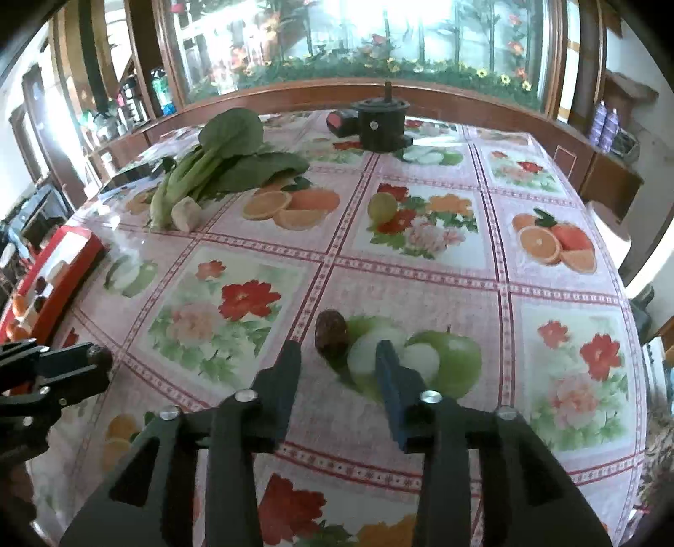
(1) When handing tools across in bottom-to-top image order, which of the dark brown fruit at column 331, row 338 or the green round fruit at column 382, row 205 passes over last?
Solution: The green round fruit
(2) Pulled directly away from the camera, would the green round fruit at column 382, row 205 lead the way ahead of the dark brown fruit at column 331, row 338?
Solution: Yes
